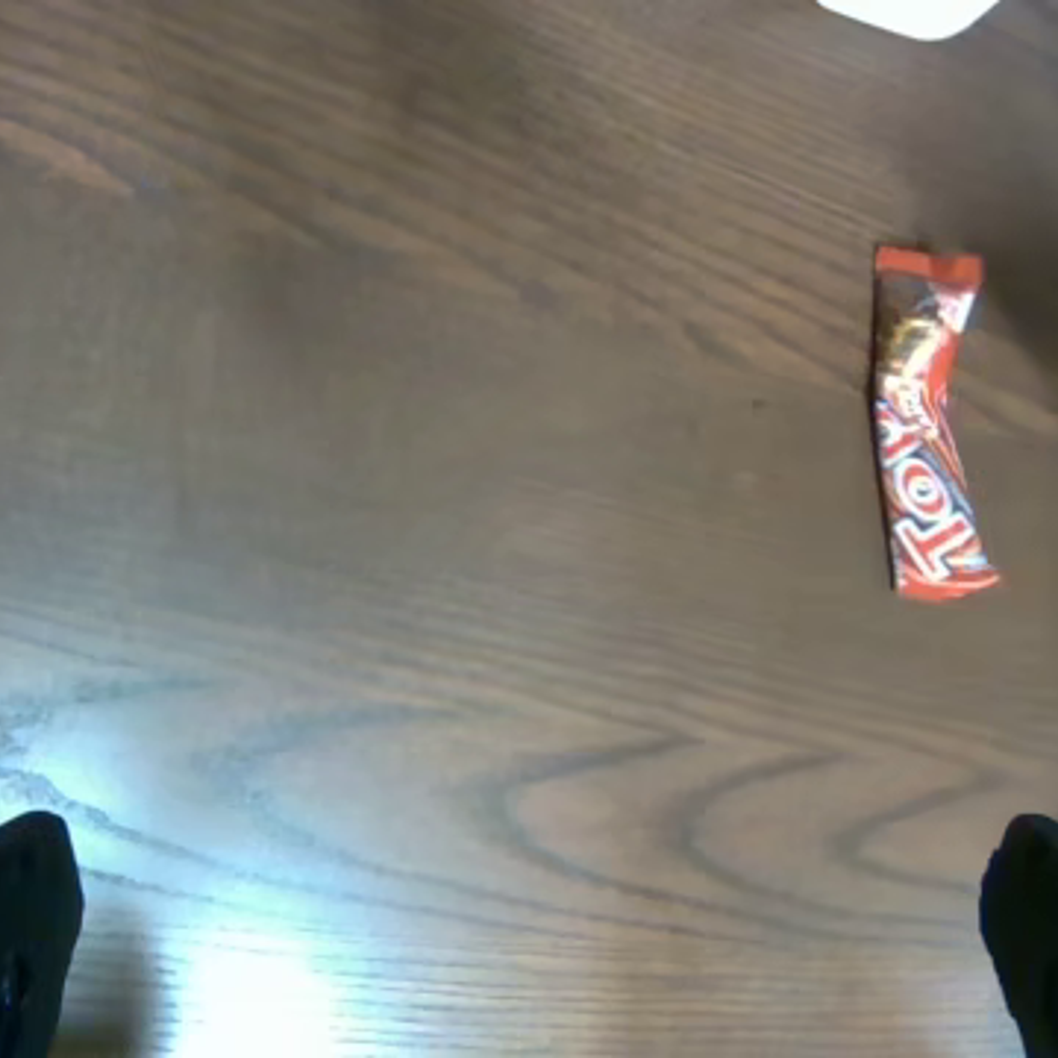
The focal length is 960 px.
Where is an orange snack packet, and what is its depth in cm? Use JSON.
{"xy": [924, 283], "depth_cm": 48.9}
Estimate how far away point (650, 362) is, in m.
0.45
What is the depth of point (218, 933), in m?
0.39
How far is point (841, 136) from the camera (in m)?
0.48
